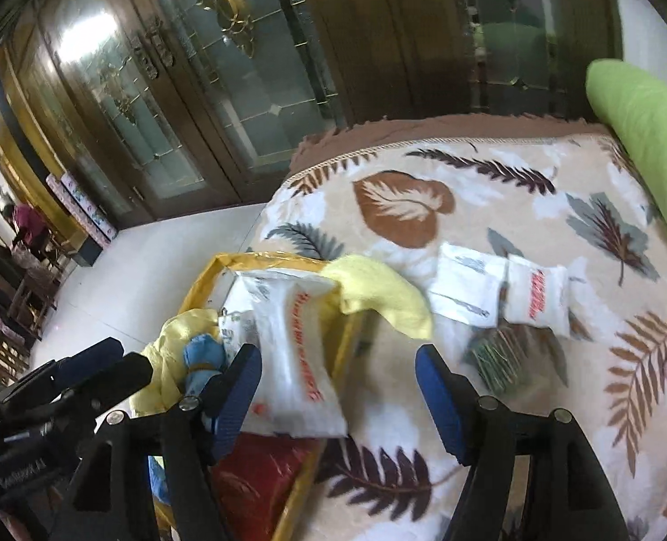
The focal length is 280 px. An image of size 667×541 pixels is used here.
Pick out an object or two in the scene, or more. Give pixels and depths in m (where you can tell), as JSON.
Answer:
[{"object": "yellow cloth", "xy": [382, 293], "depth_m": 0.199}, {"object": "green pillow", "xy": [647, 120]}, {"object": "yellow-rimmed storage box", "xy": [270, 257], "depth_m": 0.272}, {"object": "leaf-patterned blanket", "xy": [499, 188], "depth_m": 0.293}]

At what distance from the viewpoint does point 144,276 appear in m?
1.23

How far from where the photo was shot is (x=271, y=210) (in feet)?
1.32

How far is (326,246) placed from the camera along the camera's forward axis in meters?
0.31

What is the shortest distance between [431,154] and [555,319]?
282mm

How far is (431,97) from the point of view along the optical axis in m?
0.69

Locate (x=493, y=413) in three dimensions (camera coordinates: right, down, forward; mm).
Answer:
(47, 42, 64)

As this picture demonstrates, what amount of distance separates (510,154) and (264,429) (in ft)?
1.48

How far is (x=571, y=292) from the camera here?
19.5 cm

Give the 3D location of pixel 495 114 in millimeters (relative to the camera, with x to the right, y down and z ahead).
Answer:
(510, -501, 663)

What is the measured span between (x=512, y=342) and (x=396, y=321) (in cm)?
10.1

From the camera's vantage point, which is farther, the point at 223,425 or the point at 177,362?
the point at 177,362

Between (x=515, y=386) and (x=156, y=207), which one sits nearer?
(x=515, y=386)

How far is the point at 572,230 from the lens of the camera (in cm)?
23.0

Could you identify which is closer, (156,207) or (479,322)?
(479,322)

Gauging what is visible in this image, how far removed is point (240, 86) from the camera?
2.616 ft

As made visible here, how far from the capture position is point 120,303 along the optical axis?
1.18 meters

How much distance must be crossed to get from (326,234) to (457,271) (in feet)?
0.51
